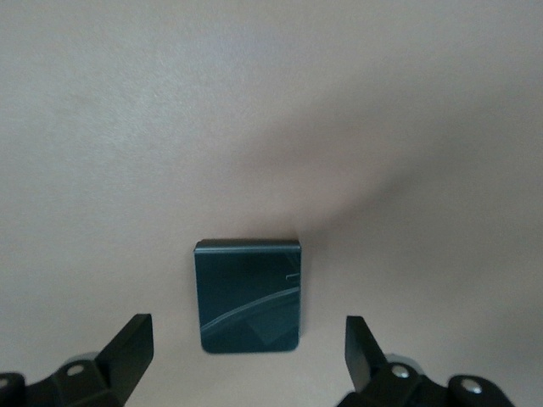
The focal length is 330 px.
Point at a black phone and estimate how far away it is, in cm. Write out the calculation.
Position in the image: (248, 295)
Opposite edges: (247, 240), (249, 352)
Size in pixels = √((249 − 247)² + (352 − 240)²) = 112 px
Real size ≈ 8.1 cm
Distance = focal length × real size ÷ size in pixels = 330 × 8.1 ÷ 112 = 23.9 cm
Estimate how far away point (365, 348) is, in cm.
11.9
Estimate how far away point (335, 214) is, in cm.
22.7
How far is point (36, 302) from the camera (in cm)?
23.6
